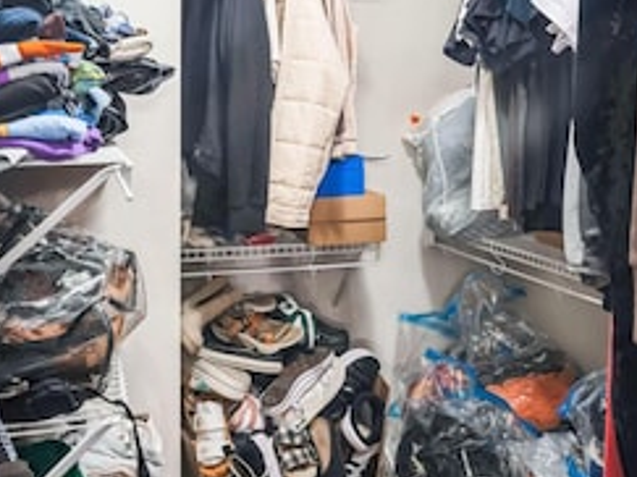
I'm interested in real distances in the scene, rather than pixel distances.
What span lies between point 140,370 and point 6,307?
0.62 meters

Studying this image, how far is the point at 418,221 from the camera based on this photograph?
2.13m

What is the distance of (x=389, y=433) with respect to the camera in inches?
72.0

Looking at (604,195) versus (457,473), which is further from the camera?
(457,473)

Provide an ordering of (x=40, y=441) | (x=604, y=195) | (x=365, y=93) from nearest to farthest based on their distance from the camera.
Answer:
(x=604, y=195) → (x=40, y=441) → (x=365, y=93)

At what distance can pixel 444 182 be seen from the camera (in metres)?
1.82

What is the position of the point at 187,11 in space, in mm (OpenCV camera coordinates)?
(-328, -578, 1517)

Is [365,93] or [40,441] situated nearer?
[40,441]

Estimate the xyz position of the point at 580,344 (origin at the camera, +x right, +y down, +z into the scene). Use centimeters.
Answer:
(75, 28, 191)

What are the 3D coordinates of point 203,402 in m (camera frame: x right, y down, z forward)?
(-0.27, 0.36, 1.61)

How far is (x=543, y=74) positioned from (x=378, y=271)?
0.90 m

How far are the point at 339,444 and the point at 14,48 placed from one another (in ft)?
4.20

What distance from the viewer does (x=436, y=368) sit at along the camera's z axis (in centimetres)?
187

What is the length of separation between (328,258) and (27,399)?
114 centimetres

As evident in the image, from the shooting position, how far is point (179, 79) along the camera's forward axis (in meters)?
1.37

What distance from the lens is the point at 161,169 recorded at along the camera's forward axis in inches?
53.9

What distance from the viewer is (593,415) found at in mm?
1525

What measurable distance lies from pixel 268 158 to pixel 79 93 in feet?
2.07

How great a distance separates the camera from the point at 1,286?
88 centimetres

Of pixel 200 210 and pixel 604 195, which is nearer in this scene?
pixel 604 195

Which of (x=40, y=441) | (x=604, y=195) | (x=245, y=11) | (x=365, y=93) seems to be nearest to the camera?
(x=604, y=195)

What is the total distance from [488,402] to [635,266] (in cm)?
128

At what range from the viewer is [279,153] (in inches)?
59.5
